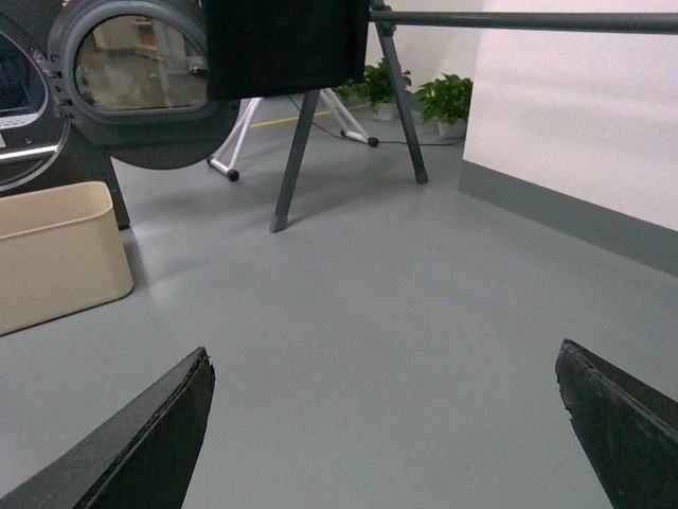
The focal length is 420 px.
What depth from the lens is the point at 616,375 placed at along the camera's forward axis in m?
0.083

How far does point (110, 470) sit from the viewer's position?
0.210 feet

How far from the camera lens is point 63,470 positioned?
65 mm

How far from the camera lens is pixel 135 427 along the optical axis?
0.072 metres

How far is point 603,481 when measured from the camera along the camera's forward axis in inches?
3.31

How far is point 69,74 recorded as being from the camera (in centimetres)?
99.3

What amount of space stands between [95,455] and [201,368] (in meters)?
0.029

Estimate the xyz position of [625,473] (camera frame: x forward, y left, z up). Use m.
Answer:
(0.078, -0.054, -0.040)

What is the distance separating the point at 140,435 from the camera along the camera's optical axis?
0.071 meters

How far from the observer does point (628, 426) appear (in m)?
0.077

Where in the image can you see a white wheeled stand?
(234, 138)

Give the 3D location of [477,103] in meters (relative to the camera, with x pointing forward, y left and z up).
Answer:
(1.421, -0.467, 0.529)

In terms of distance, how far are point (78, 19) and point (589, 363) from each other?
1234 millimetres
